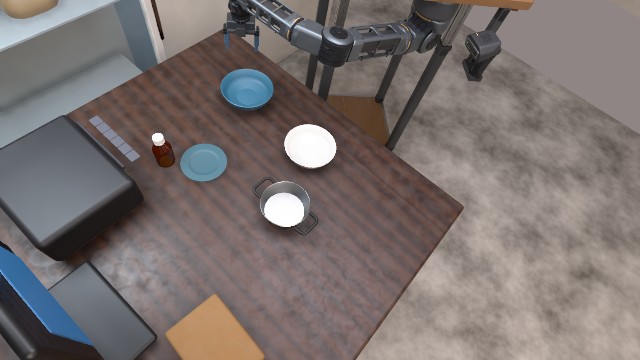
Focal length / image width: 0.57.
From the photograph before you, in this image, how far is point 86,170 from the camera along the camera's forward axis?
1025 millimetres

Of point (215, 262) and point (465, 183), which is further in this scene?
point (465, 183)

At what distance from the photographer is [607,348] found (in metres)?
2.120

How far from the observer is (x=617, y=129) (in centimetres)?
306.2

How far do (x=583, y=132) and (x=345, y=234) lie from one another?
276.9cm

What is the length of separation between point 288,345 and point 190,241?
16.20 inches

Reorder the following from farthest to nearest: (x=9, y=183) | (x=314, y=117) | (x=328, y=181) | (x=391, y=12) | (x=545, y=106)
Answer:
(x=391, y=12)
(x=545, y=106)
(x=314, y=117)
(x=328, y=181)
(x=9, y=183)

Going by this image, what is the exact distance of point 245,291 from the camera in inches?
41.52

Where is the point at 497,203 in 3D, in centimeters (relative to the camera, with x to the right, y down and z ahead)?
(119.8, 15.9, 250.7)

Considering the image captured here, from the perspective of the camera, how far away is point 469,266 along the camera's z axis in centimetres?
224.4

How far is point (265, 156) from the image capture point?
4.230 ft

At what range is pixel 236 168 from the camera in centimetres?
124.8

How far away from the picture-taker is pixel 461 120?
2.842m

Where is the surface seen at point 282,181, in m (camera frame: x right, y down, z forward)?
(-0.120, 0.005, 1.186)

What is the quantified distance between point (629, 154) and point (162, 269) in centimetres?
348.4

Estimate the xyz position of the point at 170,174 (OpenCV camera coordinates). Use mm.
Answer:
(-483, -18, 1200)

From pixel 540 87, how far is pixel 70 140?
3.423 metres

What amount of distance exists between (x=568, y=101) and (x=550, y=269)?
161.9 cm

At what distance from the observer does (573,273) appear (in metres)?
2.328

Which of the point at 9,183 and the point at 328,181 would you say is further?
the point at 328,181

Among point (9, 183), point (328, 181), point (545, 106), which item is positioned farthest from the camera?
point (545, 106)

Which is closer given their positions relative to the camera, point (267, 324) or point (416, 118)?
point (267, 324)

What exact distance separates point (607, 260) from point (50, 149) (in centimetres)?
302.4
